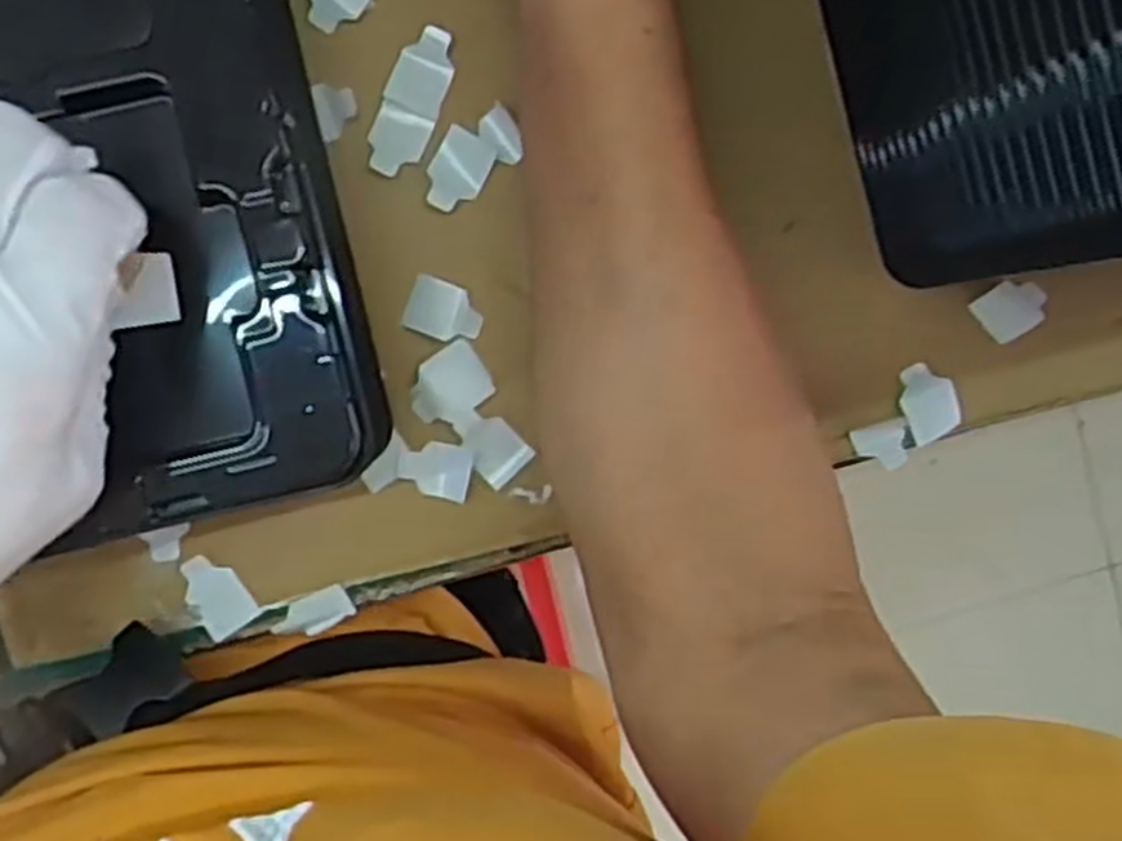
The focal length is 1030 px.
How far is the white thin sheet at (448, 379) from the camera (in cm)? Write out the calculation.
Edge pixels: (416, 414), (485, 366)
True size ~ 2.7 cm
Size in pixels = sqrt((485 - 416)**2 + (414 - 366)**2) = 84 px
Distance = focal length * true size / size in pixels = 1030 * 2.7 / 84 = 33.1 cm
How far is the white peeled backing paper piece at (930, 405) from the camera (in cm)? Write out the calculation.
Edge pixels: (914, 364), (943, 437)
True size ~ 2.5 cm
Size in pixels = sqrt((943 - 914)**2 + (437 - 364)**2) = 79 px
Distance = focal length * true size / size in pixels = 1030 * 2.5 / 79 = 32.6 cm
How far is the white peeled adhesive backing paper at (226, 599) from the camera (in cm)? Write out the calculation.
Edge pixels: (186, 560), (240, 630)
True size ~ 2.8 cm
Size in pixels = sqrt((240 - 186)**2 + (630 - 560)**2) = 88 px
Distance = focal length * true size / size in pixels = 1030 * 2.8 / 88 = 32.8 cm
